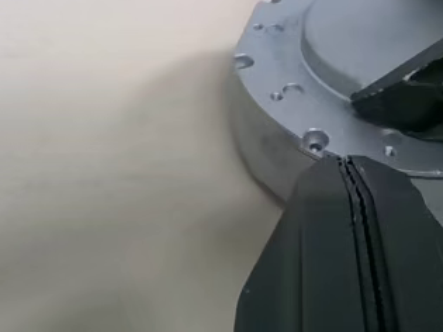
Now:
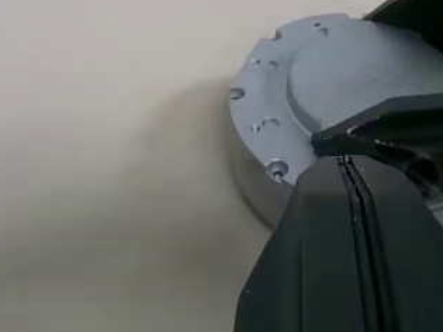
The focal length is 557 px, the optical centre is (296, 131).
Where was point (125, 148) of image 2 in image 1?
[117, 129]
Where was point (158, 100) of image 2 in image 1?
[149, 77]
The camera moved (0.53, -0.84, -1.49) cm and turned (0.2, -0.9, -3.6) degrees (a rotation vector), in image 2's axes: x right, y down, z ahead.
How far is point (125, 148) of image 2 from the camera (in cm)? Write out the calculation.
Same point in image 1: (117, 129)
Lens distortion: small
With the camera's turn undone = (117, 129) rotated by (-0.2, 0.9, 3.6) degrees = (127, 120)
Disparity in y = 120 - 148 = -28 px
Pixels from centre = 120 - 131 = -11 px
Depth = (focal length * move down - pixels from centre * move ahead) / disparity = (557 * (-0.84) - (-11) * (-1.49)) / (-28) = (-467.88 - 16.39) / (-28) = -484.27 / (-28) = 17.3 cm
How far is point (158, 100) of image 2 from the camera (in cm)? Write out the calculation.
Same point in image 1: (149, 77)
Lens distortion: small
With the camera's turn undone = (149, 77) rotated by (-0.2, 0.9, 3.6) degrees = (162, 70)
Disparity in y = 70 - 100 = -30 px
Pixels from centre = 70 - 131 = -61 px
Depth = (focal length * move down - pixels from centre * move ahead) / disparity = (557 * (-0.84) - (-61) * (-1.49)) / (-30) = (-467.88 - 90.89) / (-30) = -558.77 / (-30) = 18.6 cm
